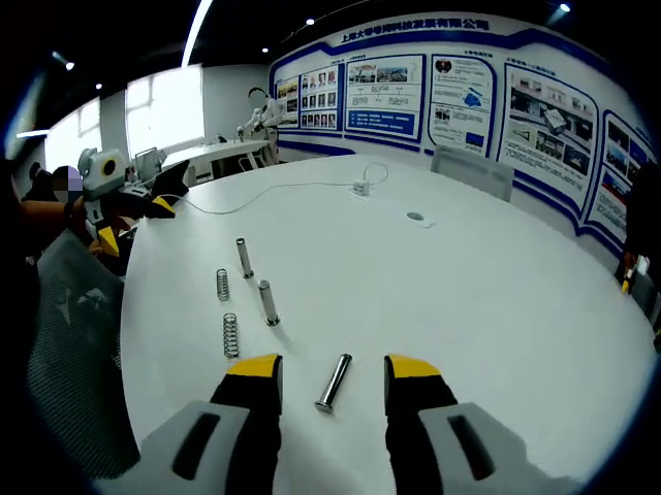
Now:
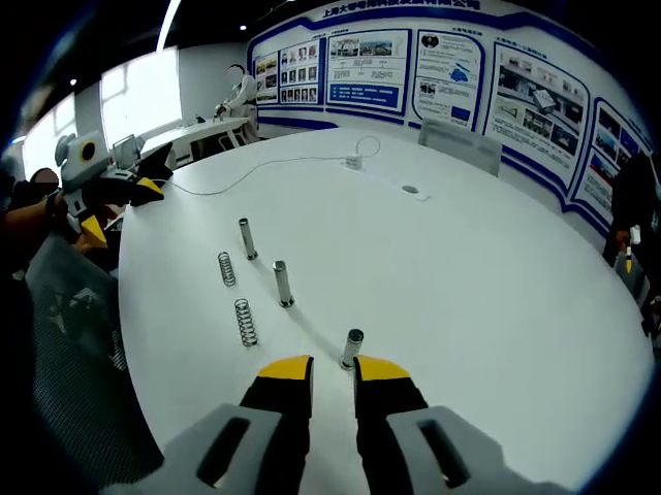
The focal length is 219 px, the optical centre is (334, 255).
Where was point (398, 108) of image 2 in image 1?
[414, 135]
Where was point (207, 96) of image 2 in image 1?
[230, 116]
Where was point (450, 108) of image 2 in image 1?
[465, 134]
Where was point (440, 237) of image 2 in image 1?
[439, 264]
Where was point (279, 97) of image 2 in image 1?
[299, 122]
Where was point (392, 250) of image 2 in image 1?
[387, 276]
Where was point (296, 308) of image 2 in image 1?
[282, 328]
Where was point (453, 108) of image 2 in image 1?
[468, 134]
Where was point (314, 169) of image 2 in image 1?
[322, 195]
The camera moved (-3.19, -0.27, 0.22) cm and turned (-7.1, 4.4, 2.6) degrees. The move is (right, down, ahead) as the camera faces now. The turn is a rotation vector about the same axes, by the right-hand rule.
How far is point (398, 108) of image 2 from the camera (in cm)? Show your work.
Same point in image 1: (414, 135)
Lens distortion: too large to triangulate
Depth ≈ 181.2 cm
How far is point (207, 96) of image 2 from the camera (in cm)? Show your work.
Same point in image 1: (230, 116)
Lens distortion: too large to triangulate
Depth ≈ 285.7 cm
